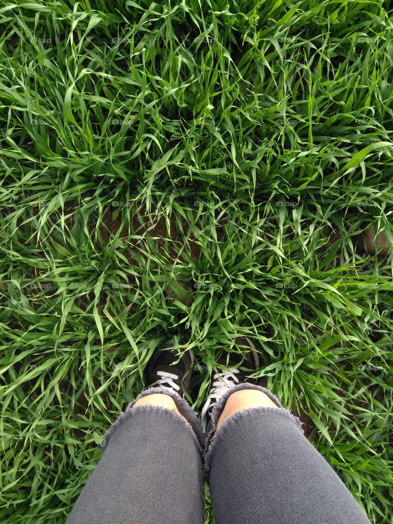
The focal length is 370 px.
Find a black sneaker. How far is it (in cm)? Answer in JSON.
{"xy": [228, 378], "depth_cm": 73.9}
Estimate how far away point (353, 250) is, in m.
0.749
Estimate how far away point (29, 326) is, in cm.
74.2
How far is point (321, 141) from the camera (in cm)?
74.9
